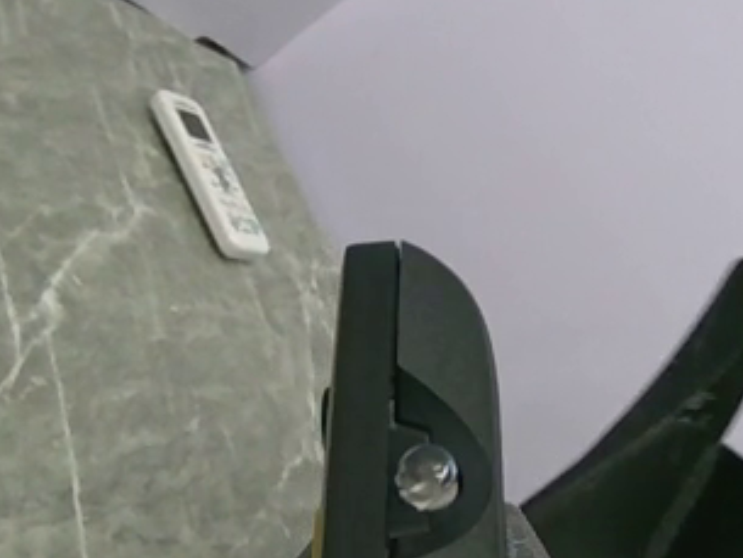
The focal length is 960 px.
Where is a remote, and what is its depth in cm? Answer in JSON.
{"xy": [235, 230], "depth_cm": 66.9}
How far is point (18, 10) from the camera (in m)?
0.601
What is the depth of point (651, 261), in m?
0.803
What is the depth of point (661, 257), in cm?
80.0
